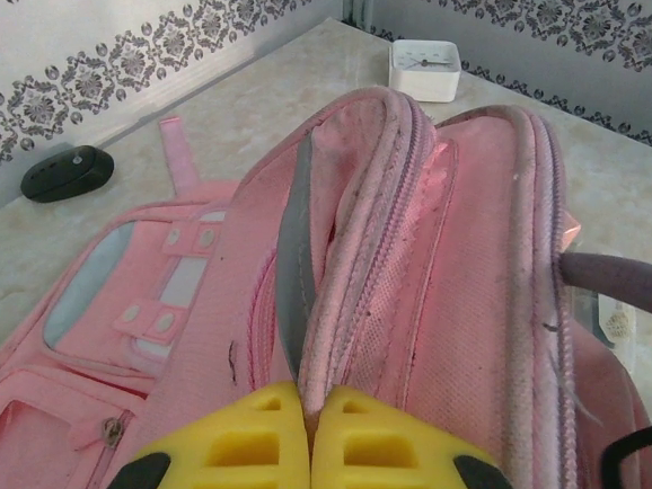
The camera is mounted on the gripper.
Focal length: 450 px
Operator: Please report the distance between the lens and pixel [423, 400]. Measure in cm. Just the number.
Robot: 9.4
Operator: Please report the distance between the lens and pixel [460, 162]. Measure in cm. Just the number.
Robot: 13.2
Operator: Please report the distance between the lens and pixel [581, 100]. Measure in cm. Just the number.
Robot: 61.4
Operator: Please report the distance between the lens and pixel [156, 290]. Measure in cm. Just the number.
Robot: 34.5
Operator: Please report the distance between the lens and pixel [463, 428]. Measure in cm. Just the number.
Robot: 8.7
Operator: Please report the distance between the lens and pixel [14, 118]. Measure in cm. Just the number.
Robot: 43.9
